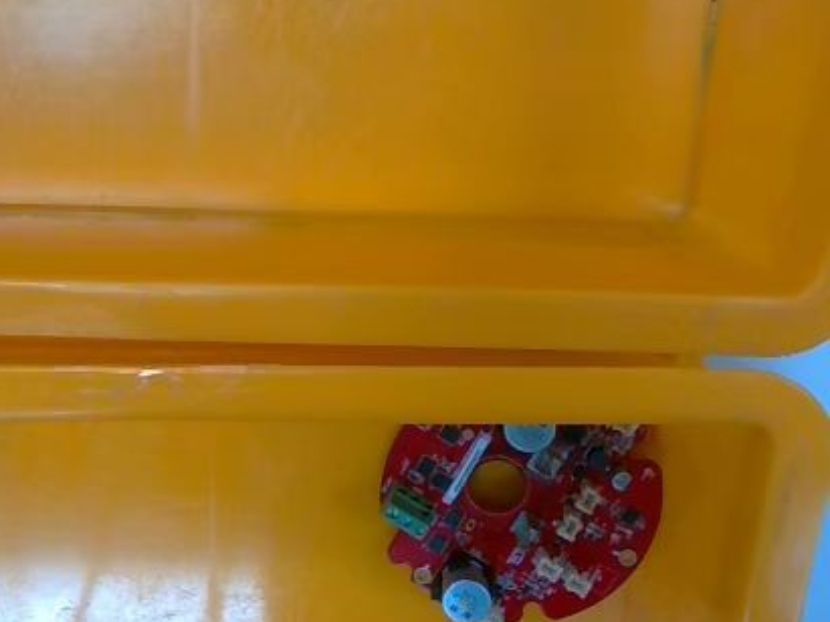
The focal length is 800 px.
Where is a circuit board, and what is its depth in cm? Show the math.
Location: (576, 517)
Endpoints: (394, 525), (657, 525)
Span in the image = 657 − 394 = 263 px
True span ≈ 8.6 cm
Depth = focal length × true span / span in the image = 800 × 8.6 / 263 = 26.2 cm
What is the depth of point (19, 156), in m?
0.241
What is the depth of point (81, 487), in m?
0.272
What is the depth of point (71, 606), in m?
0.285
